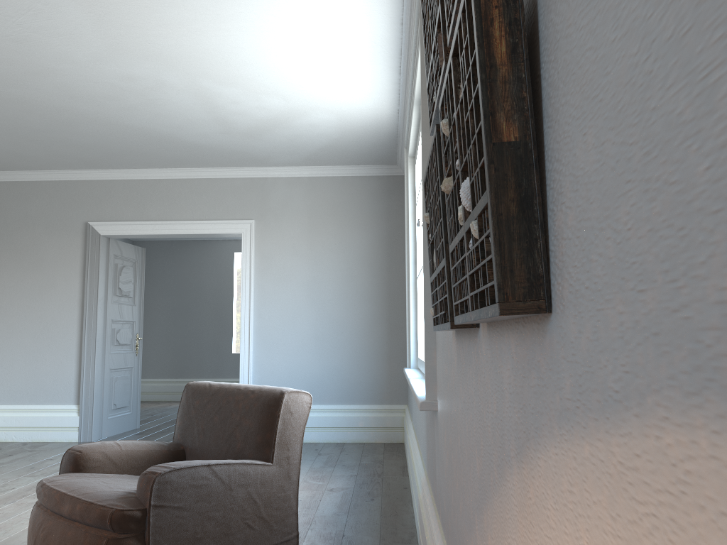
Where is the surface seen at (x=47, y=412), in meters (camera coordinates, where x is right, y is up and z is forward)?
(-3.15, -1.44, 6.26)

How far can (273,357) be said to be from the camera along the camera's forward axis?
6.25 meters

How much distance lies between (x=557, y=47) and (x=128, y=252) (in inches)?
274

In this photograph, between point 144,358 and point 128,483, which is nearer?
point 128,483

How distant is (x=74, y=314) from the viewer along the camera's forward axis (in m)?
6.38

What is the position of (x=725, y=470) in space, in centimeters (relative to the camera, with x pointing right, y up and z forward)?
(19, -11, 33)

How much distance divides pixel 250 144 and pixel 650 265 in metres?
5.47

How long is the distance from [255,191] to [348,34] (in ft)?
10.1

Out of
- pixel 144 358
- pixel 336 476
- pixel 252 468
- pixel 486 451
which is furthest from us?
pixel 144 358

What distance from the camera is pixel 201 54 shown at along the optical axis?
3848mm

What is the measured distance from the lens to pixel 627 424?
468 millimetres

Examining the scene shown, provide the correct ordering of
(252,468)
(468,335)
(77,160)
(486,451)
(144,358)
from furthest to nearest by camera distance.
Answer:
(144,358) → (77,160) → (252,468) → (468,335) → (486,451)

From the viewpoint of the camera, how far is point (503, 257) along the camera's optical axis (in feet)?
2.25

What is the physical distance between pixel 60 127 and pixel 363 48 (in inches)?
112

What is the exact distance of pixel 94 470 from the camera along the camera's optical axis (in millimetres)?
2681

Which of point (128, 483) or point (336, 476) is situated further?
point (336, 476)

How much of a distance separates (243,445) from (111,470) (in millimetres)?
588

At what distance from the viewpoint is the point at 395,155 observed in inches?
237

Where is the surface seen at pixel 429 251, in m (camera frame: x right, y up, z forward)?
(0.18, 0.04, 1.68)

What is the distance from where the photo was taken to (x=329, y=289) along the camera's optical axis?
6303 millimetres

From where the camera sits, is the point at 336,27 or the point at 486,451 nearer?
the point at 486,451

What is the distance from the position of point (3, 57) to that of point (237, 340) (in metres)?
9.24

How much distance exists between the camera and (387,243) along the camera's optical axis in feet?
20.8
